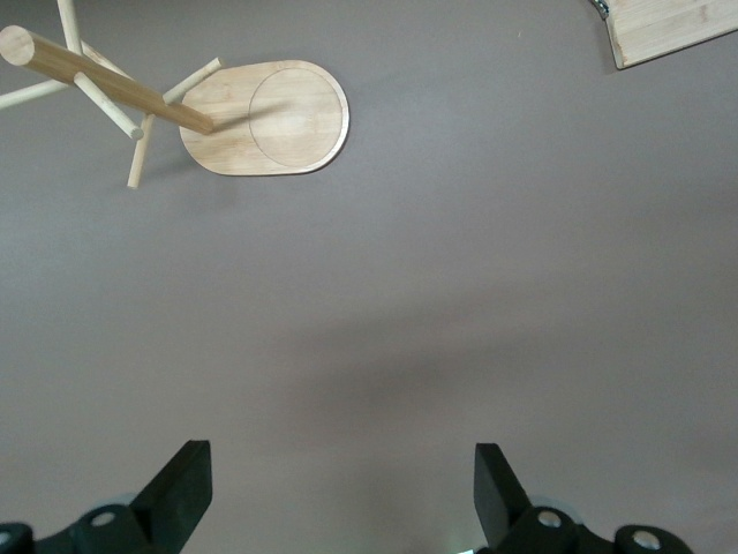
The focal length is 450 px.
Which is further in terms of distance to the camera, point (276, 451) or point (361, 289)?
point (276, 451)

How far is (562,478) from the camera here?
623mm

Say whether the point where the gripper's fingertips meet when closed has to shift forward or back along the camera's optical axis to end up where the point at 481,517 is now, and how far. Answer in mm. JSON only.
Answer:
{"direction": "back", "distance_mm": 25}

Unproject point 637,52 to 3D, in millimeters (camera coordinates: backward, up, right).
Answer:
(-516, 267, 308)

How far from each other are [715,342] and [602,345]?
5.70 inches

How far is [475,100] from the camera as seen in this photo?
1.805ft

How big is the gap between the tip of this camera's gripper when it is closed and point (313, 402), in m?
0.48

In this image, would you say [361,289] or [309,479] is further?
[309,479]

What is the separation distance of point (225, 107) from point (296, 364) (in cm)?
34.7

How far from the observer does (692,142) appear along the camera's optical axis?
0.54 m

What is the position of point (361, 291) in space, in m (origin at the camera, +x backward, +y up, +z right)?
(-0.597, -0.013, -0.015)

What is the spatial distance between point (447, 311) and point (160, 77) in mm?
478

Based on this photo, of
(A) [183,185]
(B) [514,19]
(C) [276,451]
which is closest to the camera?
(B) [514,19]

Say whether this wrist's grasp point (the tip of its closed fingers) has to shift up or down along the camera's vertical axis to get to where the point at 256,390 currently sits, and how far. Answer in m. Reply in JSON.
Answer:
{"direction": "down", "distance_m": 0.091}

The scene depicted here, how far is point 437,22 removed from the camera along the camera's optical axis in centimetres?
53.8

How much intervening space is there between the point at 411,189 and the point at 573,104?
0.731ft

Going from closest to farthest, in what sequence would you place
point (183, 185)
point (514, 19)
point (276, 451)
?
1. point (514, 19)
2. point (183, 185)
3. point (276, 451)

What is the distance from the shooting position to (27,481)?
0.67 metres

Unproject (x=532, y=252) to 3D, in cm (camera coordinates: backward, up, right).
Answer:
(-57.5, 3.8, 20.6)

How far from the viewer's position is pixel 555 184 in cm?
56.0

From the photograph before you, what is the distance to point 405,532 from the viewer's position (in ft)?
2.13

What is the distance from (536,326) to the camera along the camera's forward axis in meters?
0.59

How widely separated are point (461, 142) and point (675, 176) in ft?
0.88

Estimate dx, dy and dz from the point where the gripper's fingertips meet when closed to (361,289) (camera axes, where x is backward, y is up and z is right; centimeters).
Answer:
(-43.2, 5.3, -0.5)

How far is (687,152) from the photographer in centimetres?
54.5

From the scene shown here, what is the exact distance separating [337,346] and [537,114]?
0.39 meters

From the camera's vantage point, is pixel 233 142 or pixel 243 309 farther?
pixel 243 309
